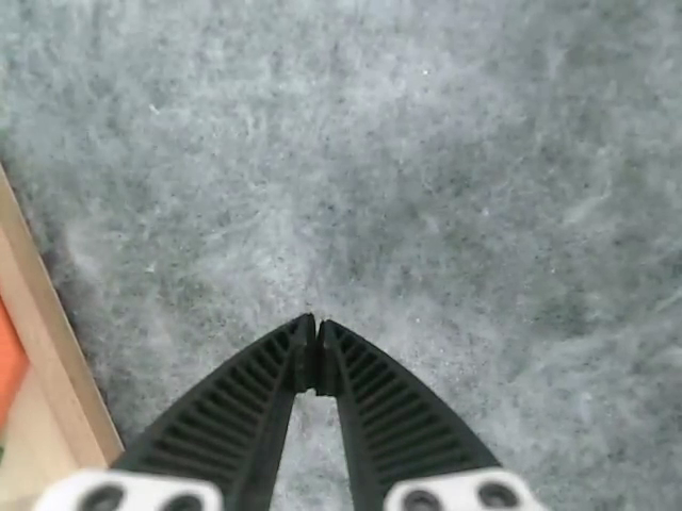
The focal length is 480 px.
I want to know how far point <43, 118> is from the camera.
14.0 cm
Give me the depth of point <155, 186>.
13.9 cm
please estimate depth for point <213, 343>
14.6 cm
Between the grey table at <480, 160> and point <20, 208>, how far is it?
13.3 cm
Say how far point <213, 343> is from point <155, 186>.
4.9 cm
